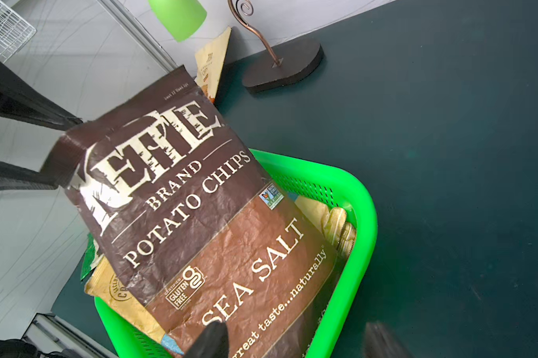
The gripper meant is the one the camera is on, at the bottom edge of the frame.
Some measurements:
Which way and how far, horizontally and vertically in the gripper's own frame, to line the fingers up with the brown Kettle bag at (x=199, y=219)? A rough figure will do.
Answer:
left: 8cm and down: 4cm
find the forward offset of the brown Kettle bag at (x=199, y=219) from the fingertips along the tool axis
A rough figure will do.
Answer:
14cm
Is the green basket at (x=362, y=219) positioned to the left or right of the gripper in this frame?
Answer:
right
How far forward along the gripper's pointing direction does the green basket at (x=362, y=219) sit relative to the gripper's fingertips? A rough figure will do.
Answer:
14cm
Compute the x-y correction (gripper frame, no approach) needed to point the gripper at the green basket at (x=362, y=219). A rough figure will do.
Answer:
right: 6cm and down: 4cm
